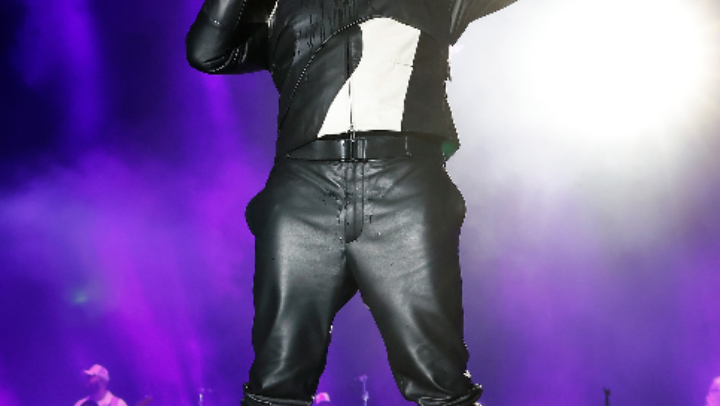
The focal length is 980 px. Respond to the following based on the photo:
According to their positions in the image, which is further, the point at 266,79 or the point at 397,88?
the point at 266,79

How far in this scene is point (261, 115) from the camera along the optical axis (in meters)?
14.6

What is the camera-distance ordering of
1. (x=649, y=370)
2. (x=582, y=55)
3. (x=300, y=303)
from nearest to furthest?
(x=300, y=303)
(x=582, y=55)
(x=649, y=370)

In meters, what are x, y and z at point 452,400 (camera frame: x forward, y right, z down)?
(2.41, 0.23, 0.48)

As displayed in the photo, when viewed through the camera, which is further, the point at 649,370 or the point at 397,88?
the point at 649,370

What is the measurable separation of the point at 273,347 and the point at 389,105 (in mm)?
696

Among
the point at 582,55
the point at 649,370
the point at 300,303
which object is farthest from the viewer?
the point at 649,370

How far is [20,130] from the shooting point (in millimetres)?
13434

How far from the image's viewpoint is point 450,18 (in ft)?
9.29

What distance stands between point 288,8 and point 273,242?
0.73m

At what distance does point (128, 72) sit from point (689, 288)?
9.01 m

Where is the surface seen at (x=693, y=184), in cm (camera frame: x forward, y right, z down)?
(1455, 493, -28)

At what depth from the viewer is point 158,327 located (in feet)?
48.3

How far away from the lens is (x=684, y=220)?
1486 cm

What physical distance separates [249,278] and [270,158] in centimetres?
198

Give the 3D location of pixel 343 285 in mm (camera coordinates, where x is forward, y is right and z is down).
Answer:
(2507, -42, 211)

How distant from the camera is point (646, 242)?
15.0 metres

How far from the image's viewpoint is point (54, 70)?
13499 millimetres

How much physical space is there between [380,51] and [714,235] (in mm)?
13337

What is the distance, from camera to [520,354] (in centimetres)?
1572

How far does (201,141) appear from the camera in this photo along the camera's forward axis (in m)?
14.6

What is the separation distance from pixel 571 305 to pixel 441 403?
1348 cm
